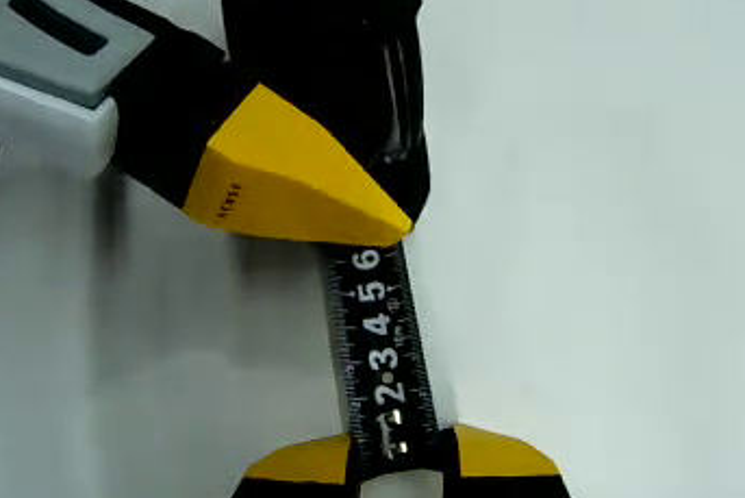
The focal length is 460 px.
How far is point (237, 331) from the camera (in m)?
0.14
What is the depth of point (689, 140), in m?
0.16
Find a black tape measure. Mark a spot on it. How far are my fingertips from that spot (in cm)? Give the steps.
Where the fingertips would meet: pixel (415, 414), depth ≈ 12.5 cm
Black tape measure: pixel (381, 366), depth ≈ 11.2 cm
Forward = object depth − fingertip depth = 11.2 − 12.5 = -1.3 cm
Right of the fingertips ≈ -0.9 cm
Down from the fingertips ≈ -2.0 cm
Straight-line distance = √(forward² + right² + down²) = √((-1.3)² + (-0.9)² + (-2.0)²) = 2.5 cm
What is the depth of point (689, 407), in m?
0.12
